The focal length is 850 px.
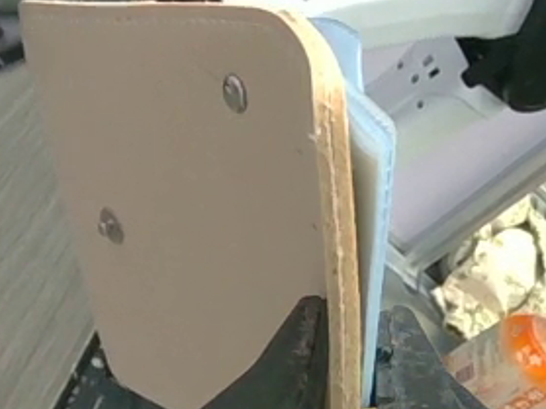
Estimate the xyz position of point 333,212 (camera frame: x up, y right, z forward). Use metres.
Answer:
(-0.001, 0.009, 0.125)

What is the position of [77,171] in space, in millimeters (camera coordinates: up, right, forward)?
(8, -44, 200)

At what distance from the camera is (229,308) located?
0.556ft

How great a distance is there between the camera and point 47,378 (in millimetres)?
620

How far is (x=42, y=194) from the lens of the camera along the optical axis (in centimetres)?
71.8

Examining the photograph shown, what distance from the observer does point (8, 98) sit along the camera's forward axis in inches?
29.72

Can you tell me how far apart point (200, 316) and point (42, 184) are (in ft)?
1.877

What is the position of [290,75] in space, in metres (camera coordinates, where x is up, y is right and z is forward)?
(0.020, 0.003, 0.131)

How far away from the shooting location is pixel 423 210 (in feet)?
3.249

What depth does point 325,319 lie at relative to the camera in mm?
122

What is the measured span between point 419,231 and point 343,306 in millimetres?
902

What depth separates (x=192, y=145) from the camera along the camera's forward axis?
161mm

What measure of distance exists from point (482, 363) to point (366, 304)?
2.426 feet

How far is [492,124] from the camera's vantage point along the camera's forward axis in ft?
2.988

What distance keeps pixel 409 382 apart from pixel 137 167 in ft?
0.318

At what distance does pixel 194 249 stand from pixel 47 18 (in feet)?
0.200

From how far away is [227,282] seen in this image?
0.167 m

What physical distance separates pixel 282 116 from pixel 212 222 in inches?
1.38
